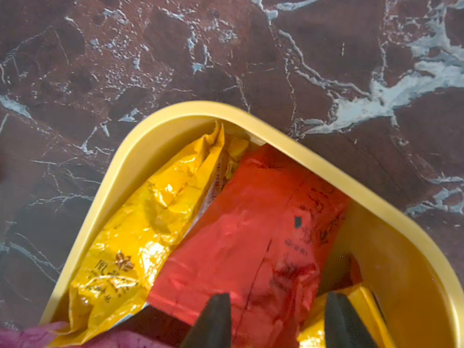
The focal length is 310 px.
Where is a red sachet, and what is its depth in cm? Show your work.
Position in the image: (254, 250)
Edge pixels: (199, 220), (320, 278)
Size in pixels = √((320 - 199)² + (278 - 220)²) = 134 px
Real size ≈ 5.0 cm
Distance from the camera = focal length × real size / size in pixels = 310 × 5.0 / 134 = 11.6 cm
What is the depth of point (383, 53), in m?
0.175
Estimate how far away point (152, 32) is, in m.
0.209
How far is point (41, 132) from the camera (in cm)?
23.6
